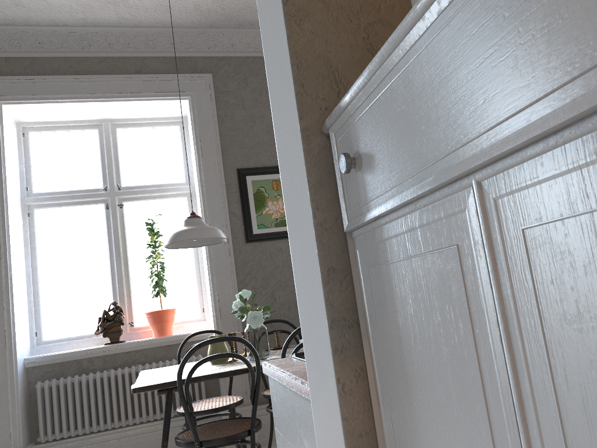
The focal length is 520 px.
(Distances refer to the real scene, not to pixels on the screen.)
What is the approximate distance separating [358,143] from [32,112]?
4.14 metres

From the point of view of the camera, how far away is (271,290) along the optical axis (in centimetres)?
413

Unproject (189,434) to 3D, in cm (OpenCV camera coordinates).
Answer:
(-67, 107, 262)

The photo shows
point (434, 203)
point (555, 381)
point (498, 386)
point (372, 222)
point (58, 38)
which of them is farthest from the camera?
point (58, 38)

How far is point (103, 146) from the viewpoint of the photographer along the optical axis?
171 inches

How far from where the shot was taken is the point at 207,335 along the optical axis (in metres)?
4.10

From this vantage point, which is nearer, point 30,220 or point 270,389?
point 270,389

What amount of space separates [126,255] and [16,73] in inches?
62.8

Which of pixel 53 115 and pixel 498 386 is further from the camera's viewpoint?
pixel 53 115

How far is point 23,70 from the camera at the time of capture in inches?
154

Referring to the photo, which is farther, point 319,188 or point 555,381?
point 319,188

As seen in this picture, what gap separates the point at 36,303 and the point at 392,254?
413 centimetres

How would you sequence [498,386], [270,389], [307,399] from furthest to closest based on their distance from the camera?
1. [270,389]
2. [307,399]
3. [498,386]

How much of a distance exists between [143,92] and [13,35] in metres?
0.99

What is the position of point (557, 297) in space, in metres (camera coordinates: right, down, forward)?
(0.17, 0.05, 0.36)

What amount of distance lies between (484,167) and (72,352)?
4.04m

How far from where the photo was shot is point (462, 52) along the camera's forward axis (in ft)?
1.42

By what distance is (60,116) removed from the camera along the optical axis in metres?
4.19

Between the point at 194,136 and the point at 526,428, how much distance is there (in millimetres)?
4041

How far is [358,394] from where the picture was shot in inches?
29.2

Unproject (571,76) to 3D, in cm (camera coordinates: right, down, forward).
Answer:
(16, -9, 32)

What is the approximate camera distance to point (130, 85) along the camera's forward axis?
408 centimetres

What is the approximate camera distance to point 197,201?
431cm
